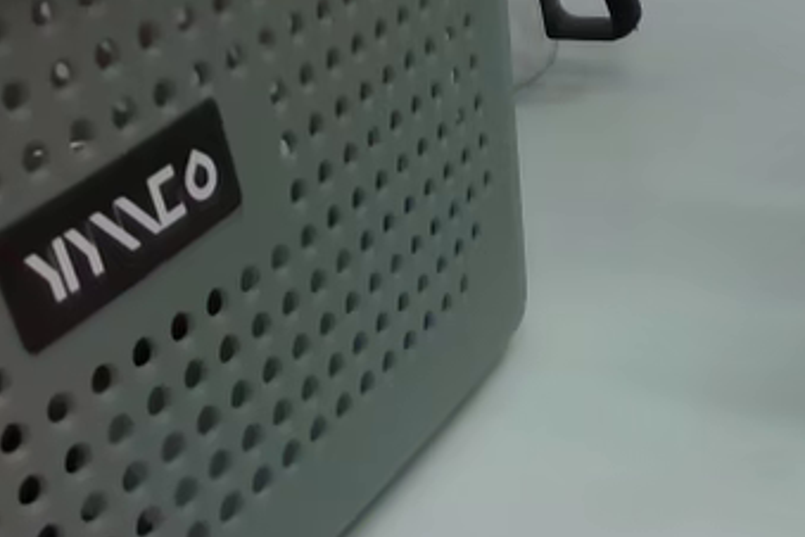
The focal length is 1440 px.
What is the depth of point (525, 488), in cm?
35.5
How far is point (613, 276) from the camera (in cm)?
45.2
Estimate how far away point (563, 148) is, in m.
0.55
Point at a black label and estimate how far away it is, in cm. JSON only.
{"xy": [65, 260], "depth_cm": 23.9}
